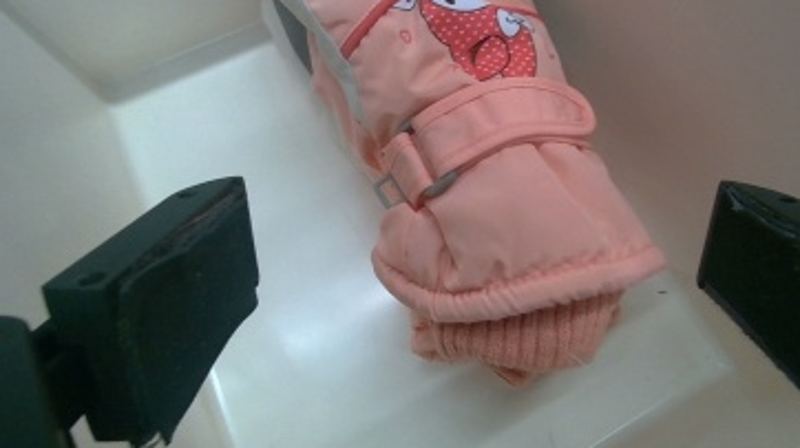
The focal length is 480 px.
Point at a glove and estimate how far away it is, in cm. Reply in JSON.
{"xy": [498, 166], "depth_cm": 13.9}
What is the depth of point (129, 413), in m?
0.062
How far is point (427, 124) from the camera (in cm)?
14.4
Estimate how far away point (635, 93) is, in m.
0.190
